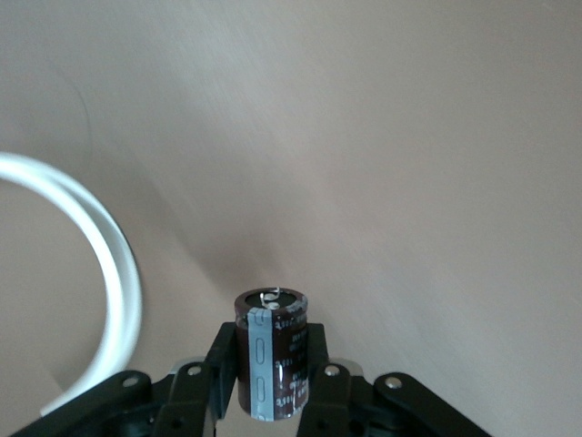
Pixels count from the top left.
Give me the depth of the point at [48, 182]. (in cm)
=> 18.4 cm
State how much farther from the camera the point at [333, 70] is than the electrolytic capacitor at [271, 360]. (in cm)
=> 6.7 cm
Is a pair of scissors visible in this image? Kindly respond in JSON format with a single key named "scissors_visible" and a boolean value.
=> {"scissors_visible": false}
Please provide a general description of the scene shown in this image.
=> A black two-fingered gripper reaches in from the bottom of the view and holds a small dark cylindrical component with a pale stripe down its side. A thick, white, curved object resembling a cable or tube is visible on the left. The background is a plain, blurred, greyish-beige surface.
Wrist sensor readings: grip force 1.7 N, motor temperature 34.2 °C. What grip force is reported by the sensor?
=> The reported grip force is 1.7 N.
